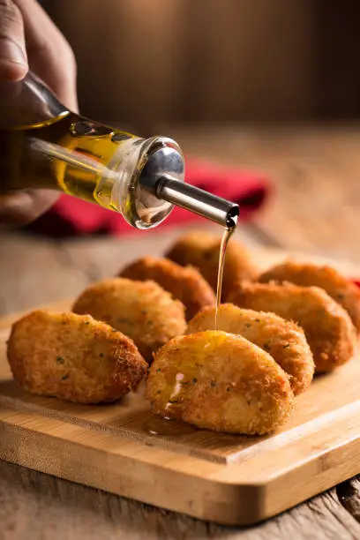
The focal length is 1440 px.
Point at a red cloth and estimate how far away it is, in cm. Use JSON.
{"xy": [195, 176], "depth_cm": 124.1}
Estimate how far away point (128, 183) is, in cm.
69.8
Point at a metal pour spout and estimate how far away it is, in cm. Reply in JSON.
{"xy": [198, 201], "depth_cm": 67.5}
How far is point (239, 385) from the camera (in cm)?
66.5
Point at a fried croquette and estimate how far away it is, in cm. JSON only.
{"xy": [219, 384], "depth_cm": 66.6}
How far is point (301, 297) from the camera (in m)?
0.768
